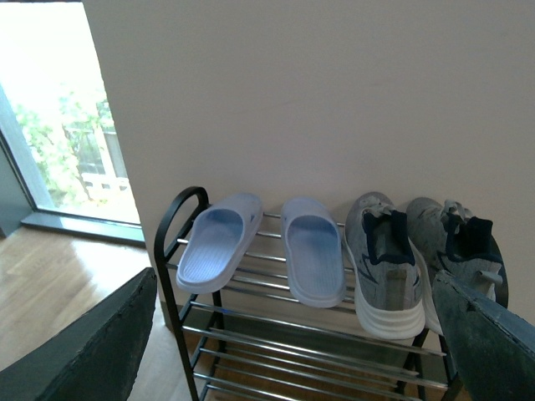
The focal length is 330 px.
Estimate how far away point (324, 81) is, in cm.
52.0
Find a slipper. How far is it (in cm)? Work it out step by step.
Position in the image: (223, 230)
Edges: (192, 229), (243, 254)
Size in pixels = sqrt((243 - 192)**2 + (254 - 229)**2) = 57 px
True size ~ 9.4 cm
Distance from the camera = focal length * true size / size in pixels = 330 * 9.4 / 57 = 54.4 cm
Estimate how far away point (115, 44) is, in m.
0.562
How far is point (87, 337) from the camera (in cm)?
6.8
